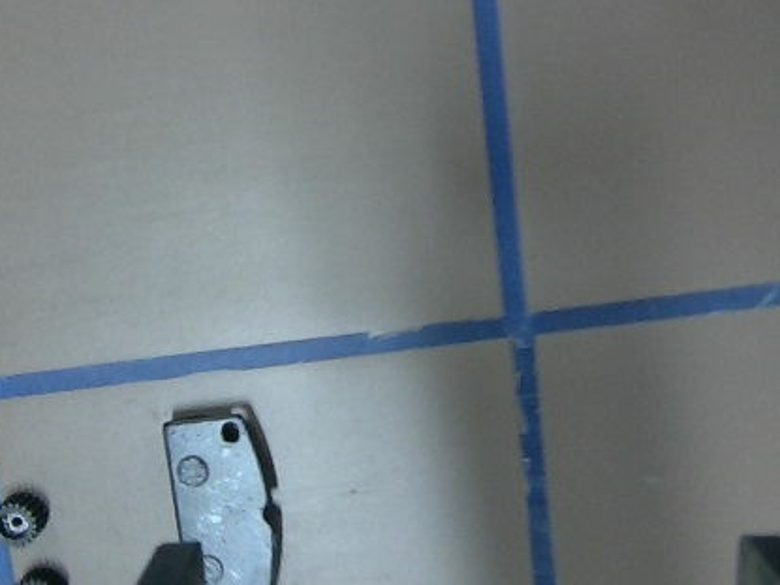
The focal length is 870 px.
right shift needed to reach the small black bearing gear at (19, 520)? Return a boolean. -> False
How far away along the pointing direction is the small black bearing gear at (19, 520) from the gripper fingertips in cm? Tell me briefly. -> About 21.3 centimetres along the axis.
